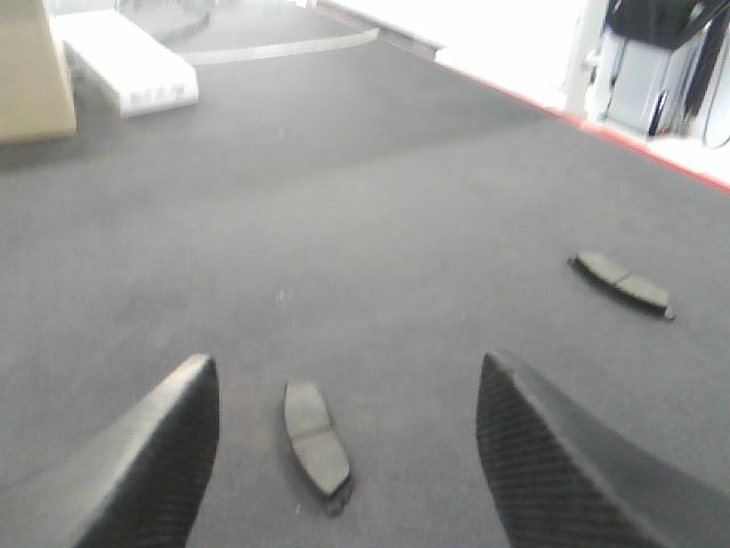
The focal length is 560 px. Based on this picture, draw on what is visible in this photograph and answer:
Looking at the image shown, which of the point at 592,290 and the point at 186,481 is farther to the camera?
the point at 592,290

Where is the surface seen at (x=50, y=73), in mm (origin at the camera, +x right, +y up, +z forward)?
(-449, 265, 850)

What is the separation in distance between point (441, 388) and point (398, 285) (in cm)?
14.0

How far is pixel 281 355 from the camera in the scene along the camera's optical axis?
495mm

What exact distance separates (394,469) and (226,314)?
22.5 cm

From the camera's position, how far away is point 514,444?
0.104 m

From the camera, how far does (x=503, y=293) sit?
0.568 meters

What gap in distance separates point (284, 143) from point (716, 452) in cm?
68.0

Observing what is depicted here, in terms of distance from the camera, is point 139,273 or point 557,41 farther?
point 557,41

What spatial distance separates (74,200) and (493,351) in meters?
0.555

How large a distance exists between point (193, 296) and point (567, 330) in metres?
0.362

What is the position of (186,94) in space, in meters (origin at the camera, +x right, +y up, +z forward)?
(-0.297, 0.282, 1.024)

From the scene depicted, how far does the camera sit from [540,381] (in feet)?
0.358

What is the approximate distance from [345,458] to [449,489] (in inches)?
2.96

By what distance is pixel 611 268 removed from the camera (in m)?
0.580

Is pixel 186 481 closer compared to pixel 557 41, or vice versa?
pixel 186 481

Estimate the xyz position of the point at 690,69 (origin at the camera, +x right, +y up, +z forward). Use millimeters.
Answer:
(894, 475, 1483)

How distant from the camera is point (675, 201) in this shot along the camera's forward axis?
0.728m

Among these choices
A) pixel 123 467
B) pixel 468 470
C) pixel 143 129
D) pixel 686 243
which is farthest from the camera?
pixel 143 129

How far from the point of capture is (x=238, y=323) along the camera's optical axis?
20.86 inches

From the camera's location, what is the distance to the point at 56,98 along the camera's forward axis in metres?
0.870

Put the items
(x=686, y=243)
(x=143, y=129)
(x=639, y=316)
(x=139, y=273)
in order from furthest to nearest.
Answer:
(x=143, y=129) → (x=686, y=243) → (x=139, y=273) → (x=639, y=316)

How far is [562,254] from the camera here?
62.8cm
